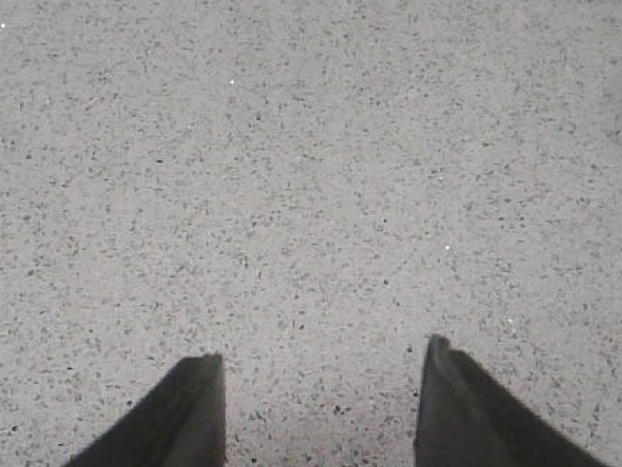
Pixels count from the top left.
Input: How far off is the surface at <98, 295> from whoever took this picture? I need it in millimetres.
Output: Roughly 314 millimetres from the viewpoint.
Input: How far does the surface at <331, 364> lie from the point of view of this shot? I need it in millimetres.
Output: Close to 298 millimetres.
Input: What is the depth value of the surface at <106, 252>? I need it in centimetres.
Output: I'd say 32.4 centimetres.
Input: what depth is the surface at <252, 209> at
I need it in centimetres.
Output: About 33.4 centimetres.
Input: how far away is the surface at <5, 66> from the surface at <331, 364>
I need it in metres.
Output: About 0.237 metres apart.
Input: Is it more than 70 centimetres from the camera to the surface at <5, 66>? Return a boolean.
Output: False
